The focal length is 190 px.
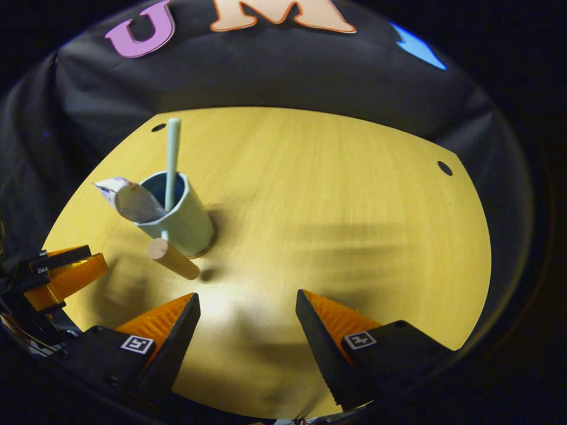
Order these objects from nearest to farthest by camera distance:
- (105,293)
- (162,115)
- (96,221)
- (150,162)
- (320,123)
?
(105,293), (96,221), (150,162), (320,123), (162,115)

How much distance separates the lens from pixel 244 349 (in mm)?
143

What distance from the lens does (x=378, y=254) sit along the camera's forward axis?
0.682 ft

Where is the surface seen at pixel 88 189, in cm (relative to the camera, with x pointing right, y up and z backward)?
(-43.8, 6.7, -25.5)

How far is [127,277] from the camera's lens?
0.17 m

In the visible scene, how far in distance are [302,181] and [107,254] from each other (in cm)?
32.4

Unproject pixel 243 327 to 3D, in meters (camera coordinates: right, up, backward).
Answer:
(-0.035, -0.135, -0.157)

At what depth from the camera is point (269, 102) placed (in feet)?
1.36

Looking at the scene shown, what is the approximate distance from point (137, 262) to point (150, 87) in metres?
0.56

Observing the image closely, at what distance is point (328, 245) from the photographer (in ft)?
0.70

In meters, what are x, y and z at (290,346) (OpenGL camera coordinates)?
(0.016, -0.154, -0.147)

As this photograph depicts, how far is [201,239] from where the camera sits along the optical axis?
0.607ft

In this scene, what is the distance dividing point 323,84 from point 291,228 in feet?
1.28

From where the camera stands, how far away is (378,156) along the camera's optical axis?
12.20 inches

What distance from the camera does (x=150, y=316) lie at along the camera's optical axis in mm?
75

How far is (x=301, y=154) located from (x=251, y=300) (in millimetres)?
254

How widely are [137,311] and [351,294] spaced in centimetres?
25.6

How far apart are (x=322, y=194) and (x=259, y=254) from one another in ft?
0.41

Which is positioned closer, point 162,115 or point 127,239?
point 127,239

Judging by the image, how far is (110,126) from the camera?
1.325 ft

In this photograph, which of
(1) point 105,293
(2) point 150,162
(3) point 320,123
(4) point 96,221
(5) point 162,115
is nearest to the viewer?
(1) point 105,293

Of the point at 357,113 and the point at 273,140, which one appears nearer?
the point at 273,140

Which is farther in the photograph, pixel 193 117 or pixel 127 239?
pixel 193 117
